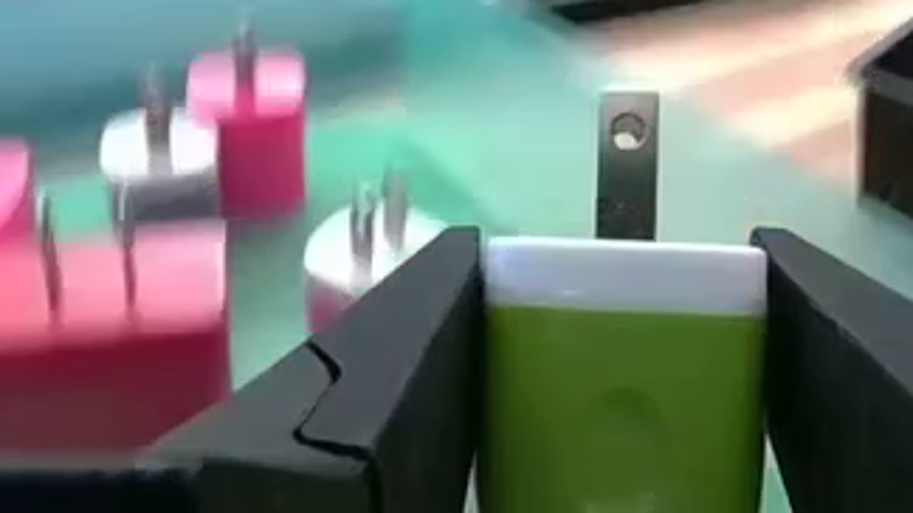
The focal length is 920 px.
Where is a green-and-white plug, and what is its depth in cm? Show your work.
Pixel: (621, 407)
Opposite edges: (489, 348), (762, 356)
Apparent span = √((762 − 489)² + (356 − 348)²) = 273 px
Physical span ≈ 2.6 cm
Depth = focal length × physical span / apparent span = 920 × 2.6 / 273 = 8.8 cm
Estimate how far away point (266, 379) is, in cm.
7.0
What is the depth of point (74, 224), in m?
0.269
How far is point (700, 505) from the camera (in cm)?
8.5
